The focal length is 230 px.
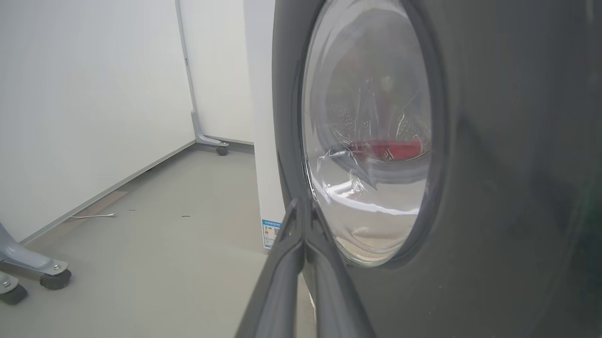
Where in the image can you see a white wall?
(84,103)

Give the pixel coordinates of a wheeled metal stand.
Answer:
[27, 268]

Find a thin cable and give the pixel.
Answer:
[94, 216]

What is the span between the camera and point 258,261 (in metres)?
0.615
